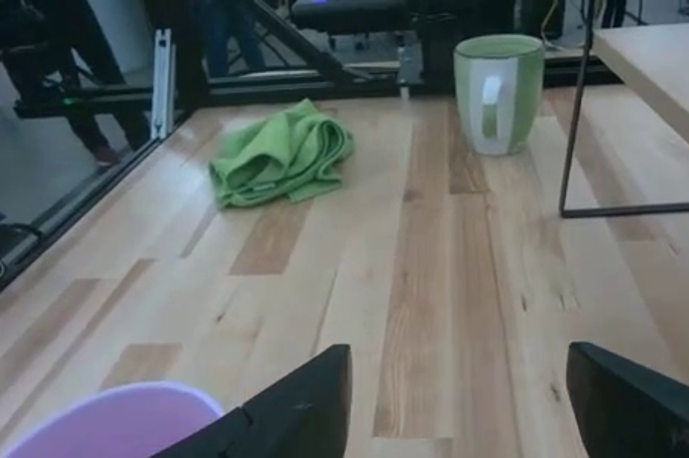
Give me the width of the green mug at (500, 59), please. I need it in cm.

Approximately 8.4 cm.

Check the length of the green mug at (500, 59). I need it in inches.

Approximately 4.8 in.

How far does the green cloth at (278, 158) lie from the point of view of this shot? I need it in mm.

Approximately 468 mm.

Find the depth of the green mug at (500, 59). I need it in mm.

Approximately 449 mm.

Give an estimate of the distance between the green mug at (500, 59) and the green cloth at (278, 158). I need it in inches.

Approximately 8.9 in.

